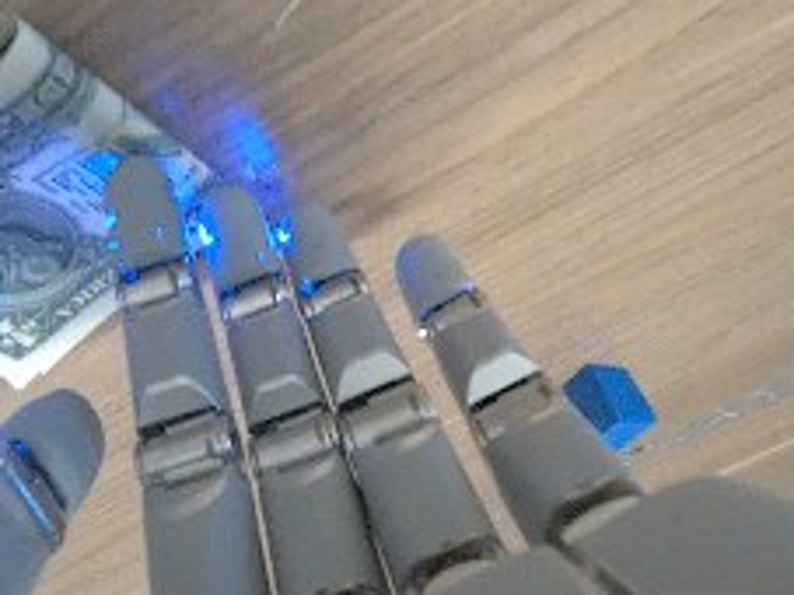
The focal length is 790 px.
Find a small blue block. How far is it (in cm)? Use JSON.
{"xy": [606, 397], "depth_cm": 29.6}
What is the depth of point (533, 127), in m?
0.192
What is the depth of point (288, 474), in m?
0.107
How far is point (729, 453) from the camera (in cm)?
43.4
